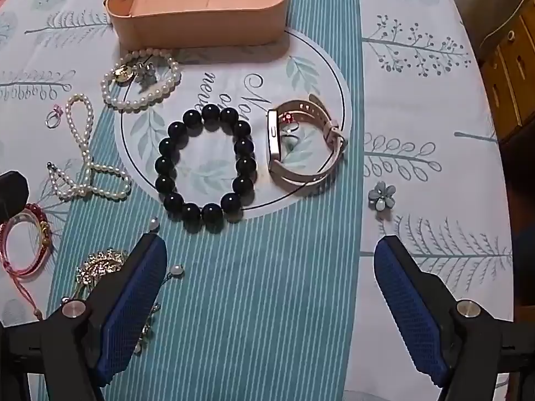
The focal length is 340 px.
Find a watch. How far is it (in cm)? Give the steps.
Location: (296, 109)
Endpoints: (267, 140), (345, 138)
Size in the image = sqrt((345 - 267)^2 + (140 - 138)^2) = 78 px
Physical size ≈ 6.0 cm
Distance = focal length * physical size / size in the image = 340 * 6.0 / 78 = 26.2 cm
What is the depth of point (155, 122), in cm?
27.6
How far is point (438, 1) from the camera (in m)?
0.357
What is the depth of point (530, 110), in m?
0.751
